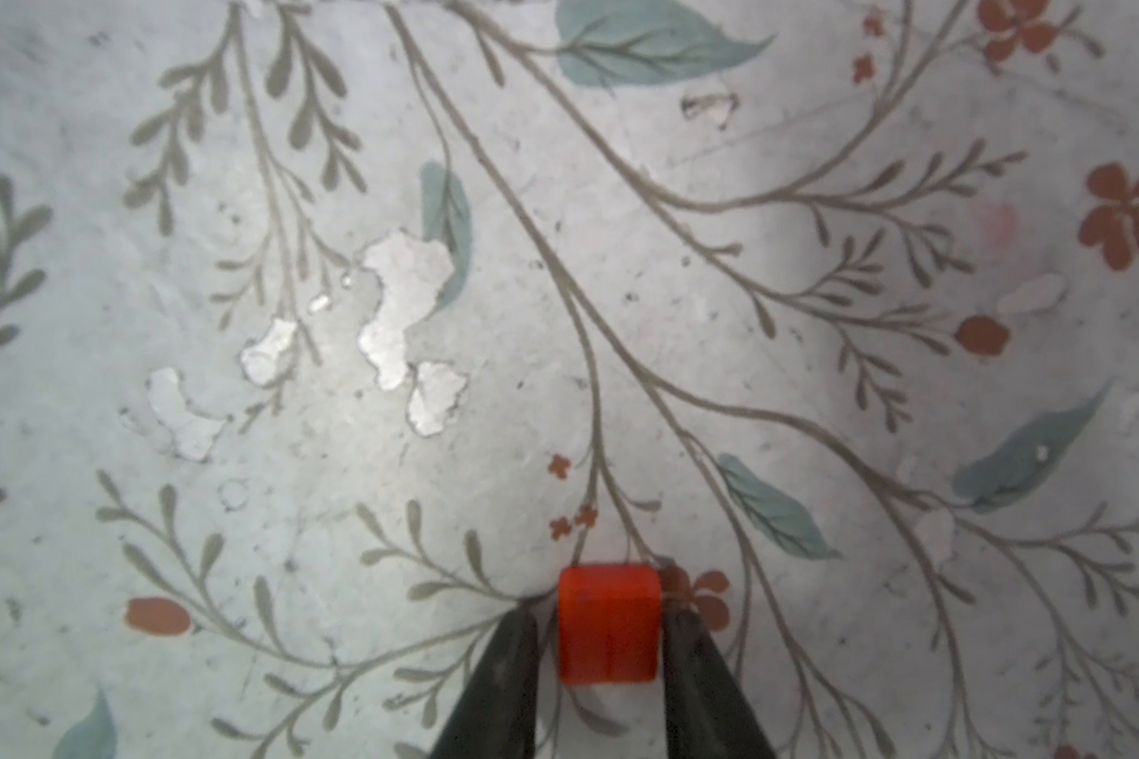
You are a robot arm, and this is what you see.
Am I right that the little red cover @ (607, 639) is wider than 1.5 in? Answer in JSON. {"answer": false}
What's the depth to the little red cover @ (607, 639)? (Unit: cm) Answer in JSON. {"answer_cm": 9.1}
